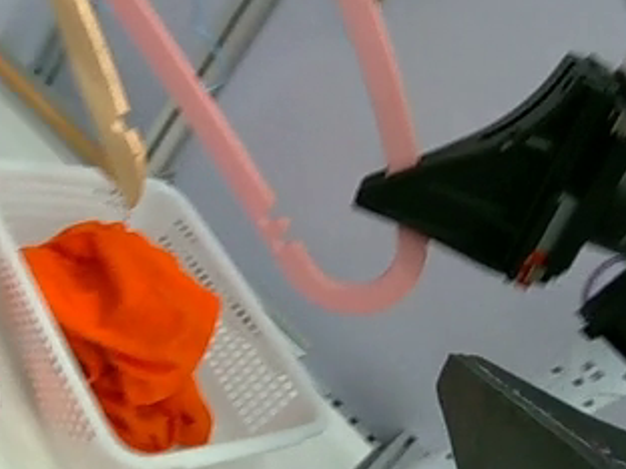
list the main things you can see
A black gripper, a pink hanger, a tan hanger-like piece, a white basket, an orange cloth and some metal rails.
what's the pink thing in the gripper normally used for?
Hanging up clothes.
I'd like to know which is nearer the camera: the orange cloth located at column 123, row 317 or pixel column 247, row 143. Answer in a sentence.
In this photo, of the orange cloth located at column 123, row 317 and pixel column 247, row 143, the one closer to the camera is the orange cloth located at column 123, row 317.
Do you think pixel column 235, row 277 or pixel column 408, row 119 is closer to the camera? Answer in a sentence.
Of pixel column 235, row 277 and pixel column 408, row 119, the one in front from the camera's view is pixel column 408, row 119.
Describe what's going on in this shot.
A black gripper is holding a pink clothes hanger by its curved end, with a tan hanger-like piece hanging nearby. Below and to the left, a white perforated plastic basket holds a crumpled orange cloth. The background is a plain grey surface with some metal rails, and the view is tilted and a bit blurry.
I'm trying to tell which is farther from the camera, pixel column 602, row 381 or pixel column 468, row 205. Answer in a sentence.
Of pixel column 602, row 381 and pixel column 468, row 205, the one farther from the camera is pixel column 602, row 381.
